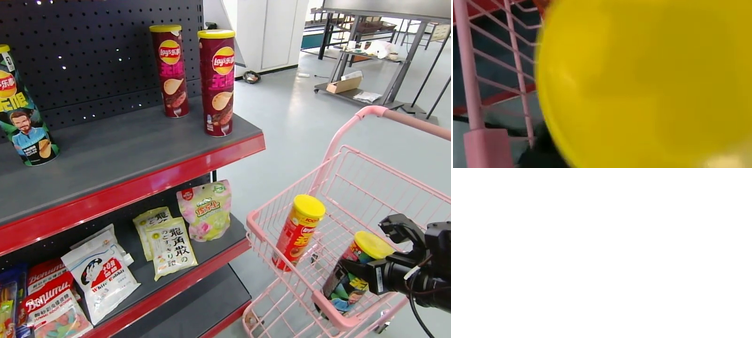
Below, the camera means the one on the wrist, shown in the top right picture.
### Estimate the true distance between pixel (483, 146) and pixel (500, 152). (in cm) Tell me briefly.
Straight line: 1.2 centimeters.

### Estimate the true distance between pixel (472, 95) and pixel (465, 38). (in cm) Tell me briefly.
Straight line: 3.7 centimeters.

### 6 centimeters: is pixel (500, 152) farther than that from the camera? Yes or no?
yes

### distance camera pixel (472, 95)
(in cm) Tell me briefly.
Around 15.1 centimeters.

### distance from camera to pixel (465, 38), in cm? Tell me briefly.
Somewhere near 16.2 centimeters.

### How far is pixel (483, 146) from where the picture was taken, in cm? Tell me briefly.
14.5 centimeters, roughly.

